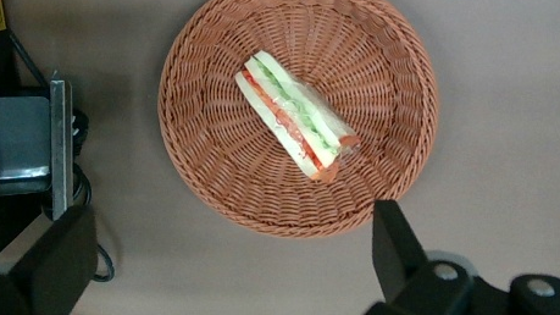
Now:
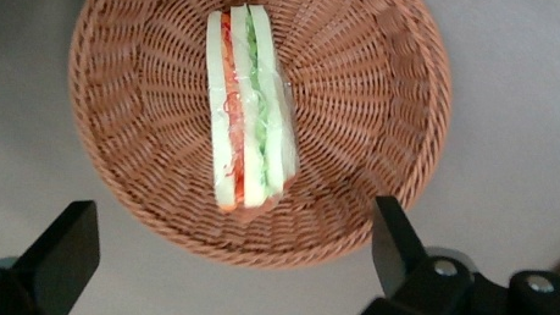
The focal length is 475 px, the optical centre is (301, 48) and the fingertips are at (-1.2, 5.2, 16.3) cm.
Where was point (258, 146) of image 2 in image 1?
[310, 129]
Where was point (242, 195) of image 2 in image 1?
[320, 164]
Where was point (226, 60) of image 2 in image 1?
[261, 95]
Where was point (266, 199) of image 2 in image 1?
[335, 156]
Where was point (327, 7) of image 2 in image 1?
[301, 24]
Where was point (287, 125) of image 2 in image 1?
[322, 108]
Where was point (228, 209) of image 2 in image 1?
[316, 176]
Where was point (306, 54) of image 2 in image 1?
[309, 60]
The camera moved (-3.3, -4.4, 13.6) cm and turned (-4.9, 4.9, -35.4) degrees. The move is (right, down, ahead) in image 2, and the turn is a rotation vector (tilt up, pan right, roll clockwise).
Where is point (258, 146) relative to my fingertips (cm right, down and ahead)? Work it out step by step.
In image 1: (310, 129)
Lens distortion: small
Without the rotation = (310, 129) rotated by (4.9, -4.9, 35.4) degrees = (236, 69)
Parallax in y = 69 − 146 = -77 px
Pixels from centre = 69 − 48 = 21 px
Depth = (focal length × move down − pixels from centre × move ahead) ÷ parallax = (475 × (-4.4) − 21 × 13.6) ÷ (-77) = (-2090 − 285.6) ÷ (-77) = -2375.6 ÷ (-77) = 30.9 cm
Right of the camera = (x − centre x) × depth ÷ focal length = (258 − 301) × 30.9 ÷ 475 = -2.8 cm
Down from the camera = (y − centre y) × depth ÷ focal length = (146 − 48) × 30.9 ÷ 475 = 6.4 cm
From the fingertips = (right, down, depth) − fingertips = (-2.8, 6.4, 30.9) − (-1.2, 5.2, 16.3) = (-1.6, 1.2, 14.6) cm
If I closed now, would that point be between the fingertips? no
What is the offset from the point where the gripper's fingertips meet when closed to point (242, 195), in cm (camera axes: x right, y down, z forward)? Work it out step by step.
In image 1: (320, 164)
Lens distortion: small
Without the rotation = (320, 164) rotated by (4.9, -4.9, 35.4) degrees = (224, 102)
Parallax in y = 102 − 195 = -93 px
Pixels from centre = 102 − 48 = 54 px
Depth = (focal length × move down − pixels from centre × move ahead) ÷ parallax = (475 × (-4.4) − 54 × 13.6) ÷ (-93) = (-2090 − 734.4) ÷ (-93) = -2824.4 ÷ (-93) = 30.4 cm
Right of the camera = (x − centre x) × depth ÷ focal length = (242 − 301) × 30.4 ÷ 475 = -3.8 cm
Down from the camera = (y − centre y) × depth ÷ focal length = (195 − 48) × 30.4 ÷ 475 = 9.4 cm
From the fingertips = (right, down, depth) − fingertips = (-3.8, 9.4, 30.4) − (-1.2, 5.2, 16.3) = (-2.6, 4.2, 14.1) cm
If I closed now, would that point be between the fingertips? no
